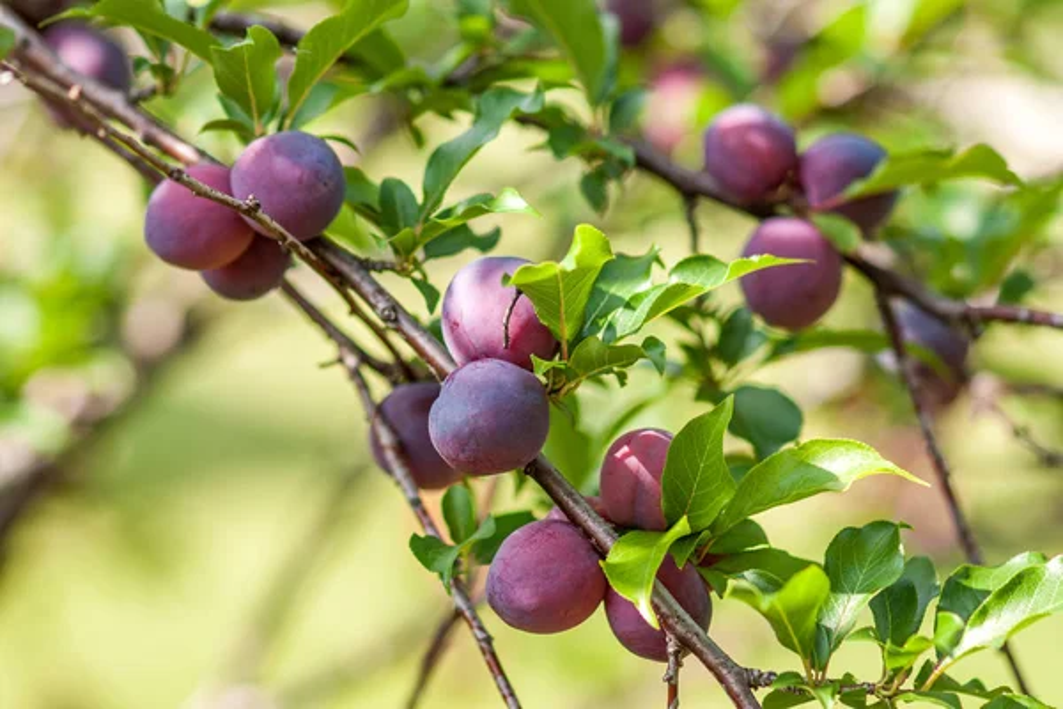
Planning a pinch grasp on the reddish purple plum seen at (489, 417): how wide is it? Use millimetres.
Answer: 40 mm
